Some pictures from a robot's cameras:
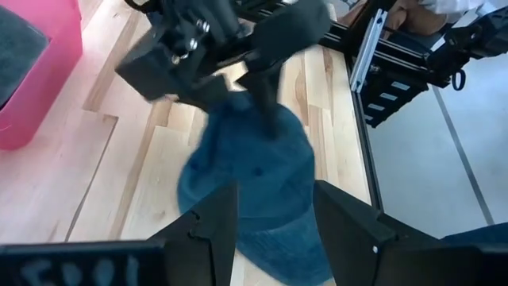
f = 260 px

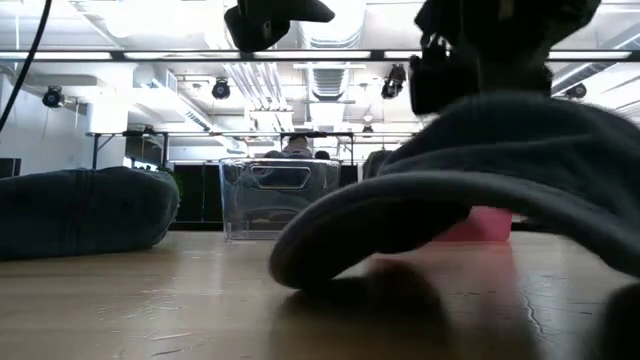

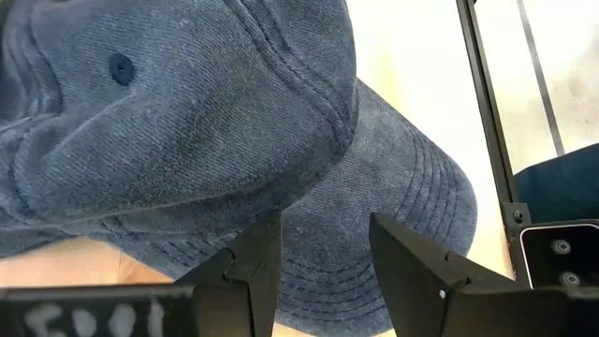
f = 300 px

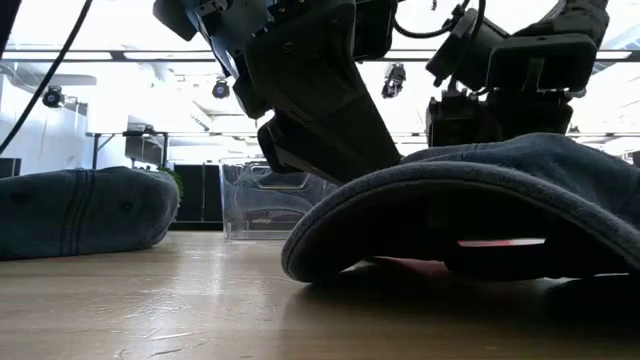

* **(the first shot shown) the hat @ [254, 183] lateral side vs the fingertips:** Left
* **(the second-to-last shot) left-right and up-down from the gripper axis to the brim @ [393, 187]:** Right: 2.9 centimetres and up: 0.5 centimetres
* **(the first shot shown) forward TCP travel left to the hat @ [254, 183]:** 13.5 centimetres
